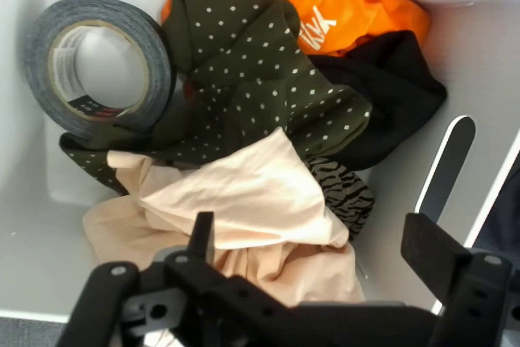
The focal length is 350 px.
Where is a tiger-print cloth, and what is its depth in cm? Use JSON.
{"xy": [343, 197], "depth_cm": 37.0}
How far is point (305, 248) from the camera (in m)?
0.333
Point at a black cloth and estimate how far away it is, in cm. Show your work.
Location: (400, 91)
Edges: (364, 43), (395, 147)
Size in the image = √((395 - 364)² + (147 - 43)²) = 109 px
Physical size ≈ 9.7 cm
Depth = focal length × physical size / size in the image = 350 × 9.7 / 109 = 31.1 cm
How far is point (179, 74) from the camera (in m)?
0.336
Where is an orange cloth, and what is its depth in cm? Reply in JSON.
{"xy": [367, 20], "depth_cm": 29.0}
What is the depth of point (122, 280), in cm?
10.3
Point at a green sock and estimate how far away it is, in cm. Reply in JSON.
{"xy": [266, 91], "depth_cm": 27.7}
